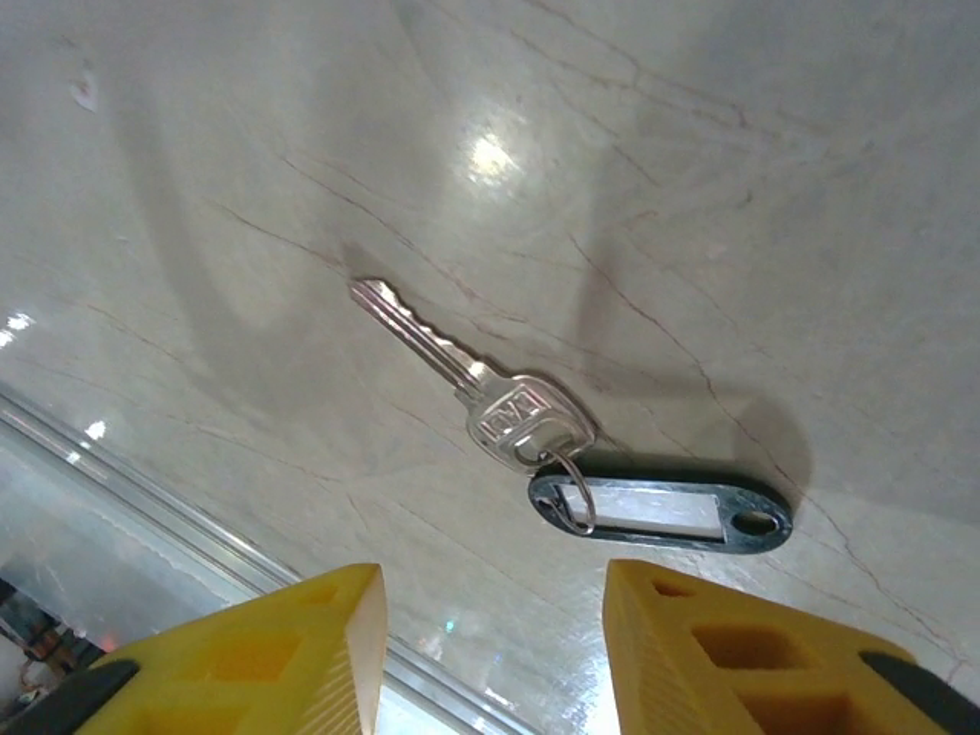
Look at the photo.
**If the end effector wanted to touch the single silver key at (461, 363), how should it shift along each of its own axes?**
Left by 0.6 cm; up by 2.3 cm; forward by 3.5 cm.

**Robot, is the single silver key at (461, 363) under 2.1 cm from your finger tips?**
No.

